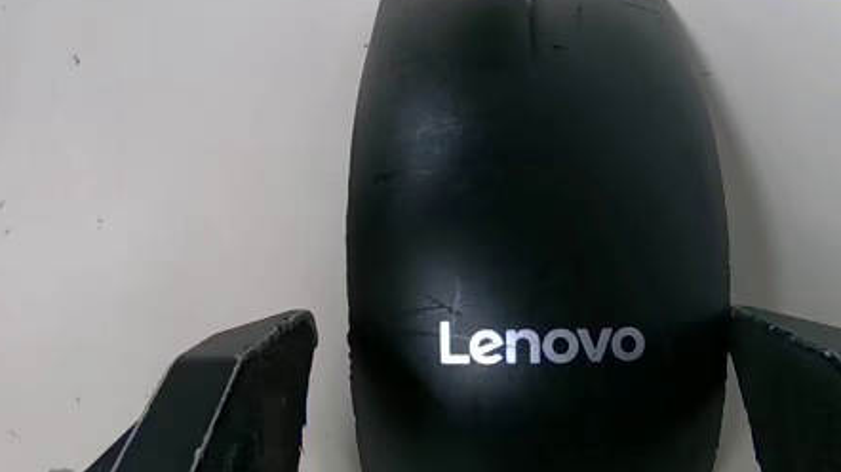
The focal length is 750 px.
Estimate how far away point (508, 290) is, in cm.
9.4
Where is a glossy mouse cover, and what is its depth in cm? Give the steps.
Position in the image: (537, 225)
Edges: (349, 264), (727, 264)
Apparent size = 727 - 349 = 378 px
Physical size ~ 5.3 cm
Depth = focal length * physical size / apparent size = 750 * 5.3 / 378 = 10.5 cm
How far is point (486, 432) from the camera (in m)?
0.09
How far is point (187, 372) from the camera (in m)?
0.07
